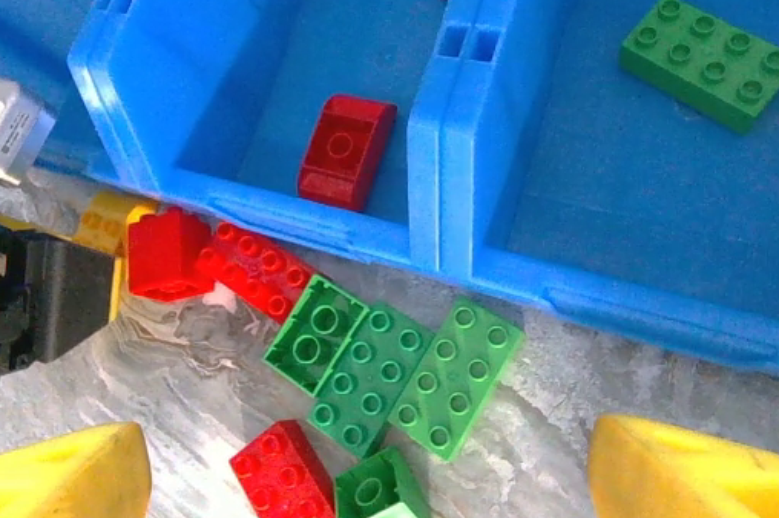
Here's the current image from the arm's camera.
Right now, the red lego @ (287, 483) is 19.1 cm from the gripper tips.
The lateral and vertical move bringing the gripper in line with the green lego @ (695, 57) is 14.4 cm to the right and 2.7 cm up.
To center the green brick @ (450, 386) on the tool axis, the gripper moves 3.7 cm to the right and 10.0 cm down.
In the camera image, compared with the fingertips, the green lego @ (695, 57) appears higher.
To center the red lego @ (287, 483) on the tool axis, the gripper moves 3.4 cm to the left and 14.5 cm down.
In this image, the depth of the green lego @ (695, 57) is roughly 25.7 cm.
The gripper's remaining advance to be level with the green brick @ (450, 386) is 13.1 cm.
